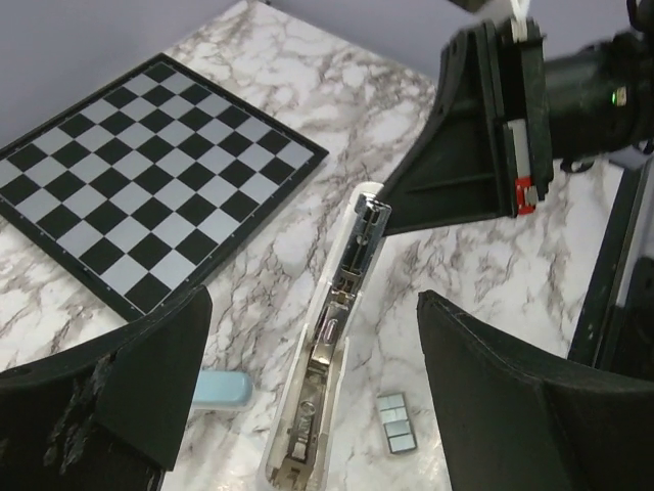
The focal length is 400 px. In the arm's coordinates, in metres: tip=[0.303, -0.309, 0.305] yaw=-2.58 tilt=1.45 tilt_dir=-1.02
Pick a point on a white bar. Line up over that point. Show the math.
White bar: at (345, 297)
Spot straight below the gripper: (306, 363)
Error right in the image ≈ 0.021 m
Error up in the image ≈ 0.037 m
Image right, in the arm's axes = (cos(yaw), sin(yaw)) = (cos(-2.58), sin(-2.58)) = (-0.846, -0.533)
Image up, in the arm's axes = (-sin(yaw), cos(yaw)) = (0.533, -0.846)
Move = error right * image right + error up * image up = 0.021 * (-0.846, -0.533) + 0.037 * (0.533, -0.846) = (0.002, -0.042) m
Target = tip + move = (0.303, -0.309) + (0.002, -0.042) = (0.305, -0.351) m
Distance to move = sqrt(0.002^2 + (-0.042)^2) = 0.042 m
Lined up before the move (within 0.02 m)? 0.042 >= 0.02, so no
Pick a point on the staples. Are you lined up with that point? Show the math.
Staples: at (395, 422)
Spot straight below the gripper: (306, 363)
Error right in the image ≈ 0.093 m
Error up in the image ≈ 0.005 m (as if seen from straight overhead; perspective puts the point's pixel below the landing spot)
Image right, in the arm's axes = (cos(yaw), sin(yaw)) = (cos(-2.58), sin(-2.58)) = (-0.846, -0.533)
Image up, in the arm's axes = (-sin(yaw), cos(yaw)) = (0.533, -0.846)
Move = error right * image right + error up * image up = 0.093 * (-0.846, -0.533) + 0.005 * (0.533, -0.846) = (-0.076, -0.054) m
Target = tip + move = (0.303, -0.309) + (-0.076, -0.054) = (0.227, -0.363) m
Distance to move = sqrt((-0.076)^2 + (-0.054)^2) = 0.093 m
Lined up (within 0.02 m)? 0.093 >= 0.02, so no
